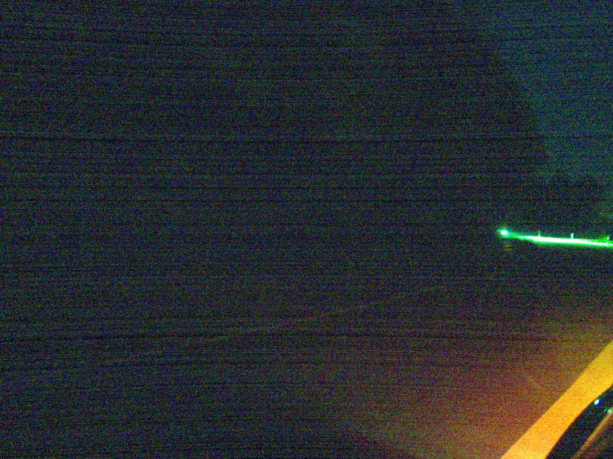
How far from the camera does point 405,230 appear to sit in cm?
1677

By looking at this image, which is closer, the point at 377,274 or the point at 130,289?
the point at 130,289

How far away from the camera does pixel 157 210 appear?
9233 millimetres

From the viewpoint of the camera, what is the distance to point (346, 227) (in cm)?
1318

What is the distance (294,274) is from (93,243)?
188 inches

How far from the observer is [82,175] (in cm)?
753

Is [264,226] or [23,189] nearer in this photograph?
[23,189]

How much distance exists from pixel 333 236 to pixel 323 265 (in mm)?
2026

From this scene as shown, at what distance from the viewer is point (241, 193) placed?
12.3 meters

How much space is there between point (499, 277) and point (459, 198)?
11027 millimetres

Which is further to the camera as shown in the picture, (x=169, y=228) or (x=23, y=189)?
(x=169, y=228)

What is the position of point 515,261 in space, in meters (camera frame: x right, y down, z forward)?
(9.92, 1.45, 18.64)

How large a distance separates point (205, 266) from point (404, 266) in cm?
665

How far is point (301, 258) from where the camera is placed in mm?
11742

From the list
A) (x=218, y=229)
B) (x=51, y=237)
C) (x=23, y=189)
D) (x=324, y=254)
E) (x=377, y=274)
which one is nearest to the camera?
(x=23, y=189)

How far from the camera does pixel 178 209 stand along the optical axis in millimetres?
9599

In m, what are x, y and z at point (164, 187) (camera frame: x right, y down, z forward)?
(-3.97, -1.13, 10.38)

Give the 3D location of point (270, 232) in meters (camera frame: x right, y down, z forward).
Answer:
(-1.08, 0.09, 11.30)

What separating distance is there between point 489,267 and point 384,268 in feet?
23.0

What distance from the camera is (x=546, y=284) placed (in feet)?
35.5

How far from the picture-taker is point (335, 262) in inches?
451

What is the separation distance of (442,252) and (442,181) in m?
3.45

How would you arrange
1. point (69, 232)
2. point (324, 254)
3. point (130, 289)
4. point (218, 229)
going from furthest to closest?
1. point (324, 254)
2. point (218, 229)
3. point (69, 232)
4. point (130, 289)
